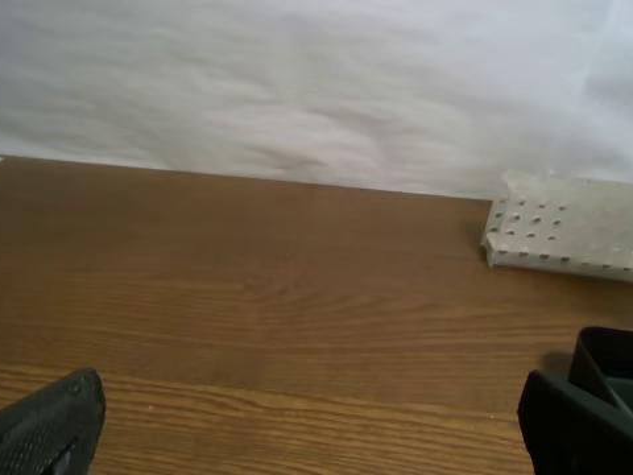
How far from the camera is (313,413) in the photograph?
292 mm

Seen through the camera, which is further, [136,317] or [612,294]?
[612,294]

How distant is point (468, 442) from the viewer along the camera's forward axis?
0.282 m

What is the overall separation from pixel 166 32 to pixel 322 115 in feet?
0.727

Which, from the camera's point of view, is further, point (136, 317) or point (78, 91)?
point (78, 91)

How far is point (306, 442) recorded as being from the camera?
0.274 metres

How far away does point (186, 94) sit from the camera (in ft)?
1.864

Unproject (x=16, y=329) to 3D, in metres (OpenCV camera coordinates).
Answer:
(-0.243, 0.074, 0.338)

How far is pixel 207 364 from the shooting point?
1.058 feet

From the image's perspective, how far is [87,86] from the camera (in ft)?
1.867

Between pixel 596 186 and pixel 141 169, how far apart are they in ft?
1.920

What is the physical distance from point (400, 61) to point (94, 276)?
433 millimetres

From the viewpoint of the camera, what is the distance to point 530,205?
1.458ft

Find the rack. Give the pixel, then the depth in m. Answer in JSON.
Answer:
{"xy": [583, 227], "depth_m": 0.447}

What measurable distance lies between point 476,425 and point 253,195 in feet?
1.296

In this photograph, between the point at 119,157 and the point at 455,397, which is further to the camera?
the point at 119,157

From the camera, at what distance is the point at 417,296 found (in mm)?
416

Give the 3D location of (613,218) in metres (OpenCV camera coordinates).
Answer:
(0.303, -0.019, 0.438)
